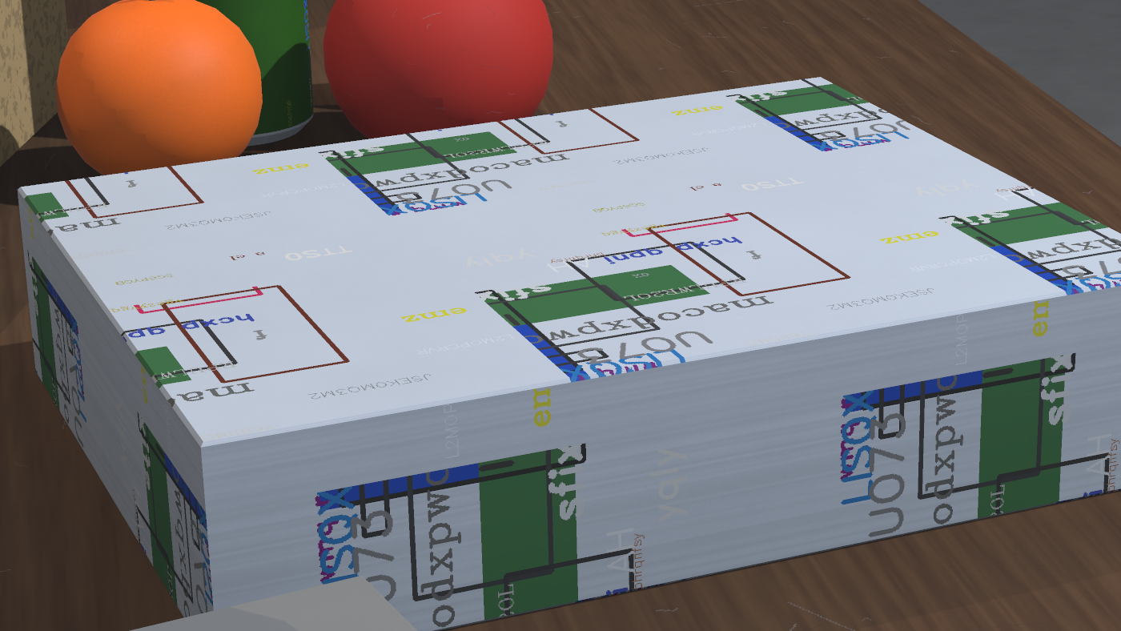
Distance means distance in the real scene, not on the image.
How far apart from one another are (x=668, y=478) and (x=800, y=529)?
37 millimetres

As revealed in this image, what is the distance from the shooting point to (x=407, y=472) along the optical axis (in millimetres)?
556

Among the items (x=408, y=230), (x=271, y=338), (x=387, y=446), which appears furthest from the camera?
(x=408, y=230)

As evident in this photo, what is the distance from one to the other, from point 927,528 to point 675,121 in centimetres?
17.3

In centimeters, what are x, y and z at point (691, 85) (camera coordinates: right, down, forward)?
(4.8, -8.4, 97.2)

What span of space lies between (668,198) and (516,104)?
0.661ft

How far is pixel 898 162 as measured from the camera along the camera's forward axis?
70.1 centimetres

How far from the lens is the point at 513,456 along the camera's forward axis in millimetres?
565

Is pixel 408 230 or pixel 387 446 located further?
pixel 408 230

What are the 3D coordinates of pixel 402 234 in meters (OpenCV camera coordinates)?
(-0.039, -0.020, 0.656)

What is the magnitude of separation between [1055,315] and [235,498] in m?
0.195

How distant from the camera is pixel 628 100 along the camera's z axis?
0.955 m

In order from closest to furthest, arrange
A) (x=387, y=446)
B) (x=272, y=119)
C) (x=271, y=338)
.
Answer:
1. (x=387, y=446)
2. (x=271, y=338)
3. (x=272, y=119)

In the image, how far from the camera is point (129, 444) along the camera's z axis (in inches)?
23.95

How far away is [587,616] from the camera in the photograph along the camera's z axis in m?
0.578

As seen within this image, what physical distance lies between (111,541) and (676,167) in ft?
0.602

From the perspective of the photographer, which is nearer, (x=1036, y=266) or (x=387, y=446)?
(x=387, y=446)

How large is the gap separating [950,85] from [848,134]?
0.248m

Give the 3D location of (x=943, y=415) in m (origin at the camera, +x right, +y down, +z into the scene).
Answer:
(0.087, 0.023, 0.604)

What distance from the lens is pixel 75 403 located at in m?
0.667

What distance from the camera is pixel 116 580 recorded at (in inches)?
23.60

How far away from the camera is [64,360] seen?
67.3cm
